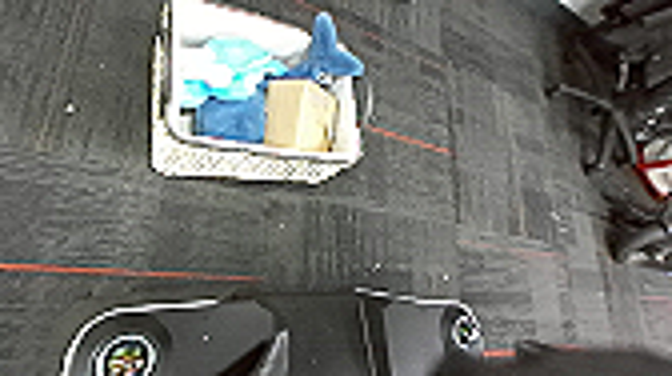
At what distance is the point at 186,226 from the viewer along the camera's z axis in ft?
2.37

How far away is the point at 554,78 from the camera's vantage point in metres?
1.77

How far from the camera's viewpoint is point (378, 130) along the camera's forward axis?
1069 millimetres

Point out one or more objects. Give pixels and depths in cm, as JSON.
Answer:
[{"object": "floor", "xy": [422, 222], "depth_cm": 107.5}, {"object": "basket", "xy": [258, 94], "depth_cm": 70.4}]

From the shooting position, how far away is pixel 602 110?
1.84 m

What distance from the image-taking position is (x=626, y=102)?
5.484ft

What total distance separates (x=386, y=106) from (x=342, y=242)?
46.5 cm

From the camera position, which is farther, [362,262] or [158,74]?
[362,262]

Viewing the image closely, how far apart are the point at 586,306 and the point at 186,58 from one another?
1668mm

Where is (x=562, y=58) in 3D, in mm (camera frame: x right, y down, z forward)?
(1219, -741, 1883)

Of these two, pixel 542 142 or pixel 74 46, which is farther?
pixel 542 142

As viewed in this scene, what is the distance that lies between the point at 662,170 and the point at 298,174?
2.25 meters

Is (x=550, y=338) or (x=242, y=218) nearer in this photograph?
(x=242, y=218)

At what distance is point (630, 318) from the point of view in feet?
5.29

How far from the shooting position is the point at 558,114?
67.10 inches

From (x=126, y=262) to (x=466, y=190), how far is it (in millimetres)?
1014

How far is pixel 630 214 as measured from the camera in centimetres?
177.3

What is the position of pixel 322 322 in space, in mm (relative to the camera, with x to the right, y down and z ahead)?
(-15, 204, 588)
